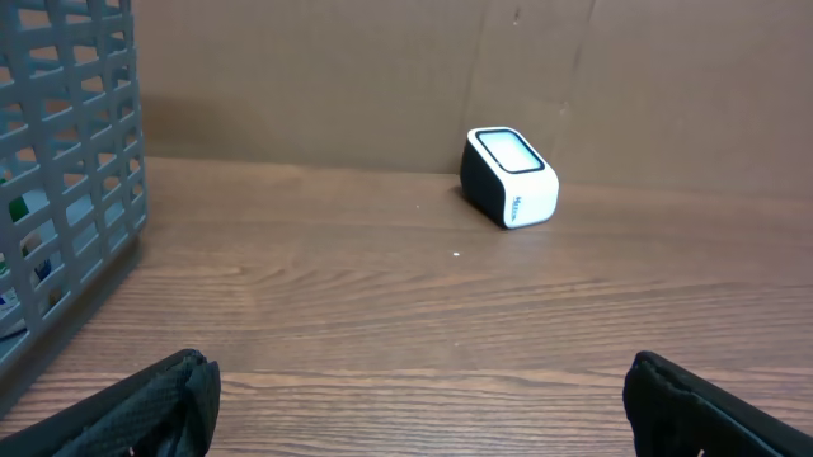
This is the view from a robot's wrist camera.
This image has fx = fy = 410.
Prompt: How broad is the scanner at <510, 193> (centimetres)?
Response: Just about 14.2 centimetres.

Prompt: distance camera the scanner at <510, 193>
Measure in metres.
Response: Looks like 0.484 metres.

